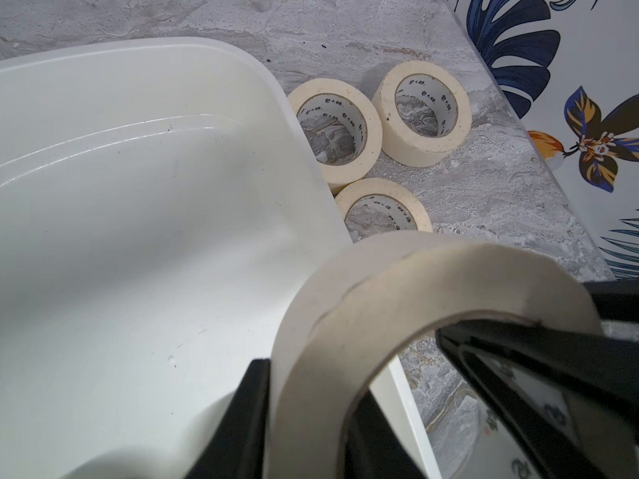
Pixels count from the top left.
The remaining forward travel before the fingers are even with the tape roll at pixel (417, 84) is 31.0cm.
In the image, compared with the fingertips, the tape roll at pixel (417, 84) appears higher.
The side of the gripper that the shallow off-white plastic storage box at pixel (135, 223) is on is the left.
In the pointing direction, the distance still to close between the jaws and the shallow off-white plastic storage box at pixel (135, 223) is 17.3cm.
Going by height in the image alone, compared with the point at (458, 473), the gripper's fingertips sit higher.
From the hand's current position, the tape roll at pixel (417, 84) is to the right.
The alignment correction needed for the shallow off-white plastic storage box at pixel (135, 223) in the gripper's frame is 16.5cm to the left and 3.0cm down.
